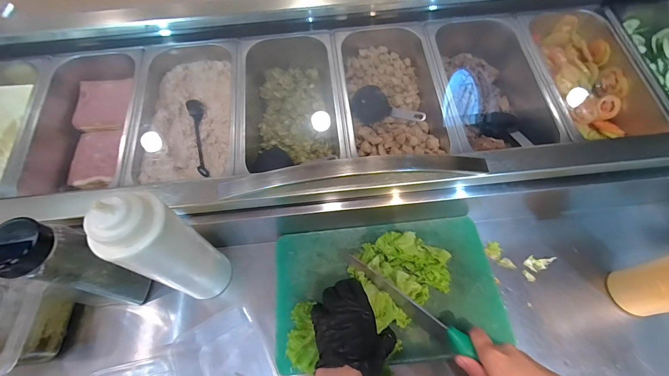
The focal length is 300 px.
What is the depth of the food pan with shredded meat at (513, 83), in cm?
56.8
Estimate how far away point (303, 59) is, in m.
0.506
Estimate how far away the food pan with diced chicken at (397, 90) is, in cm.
55.2
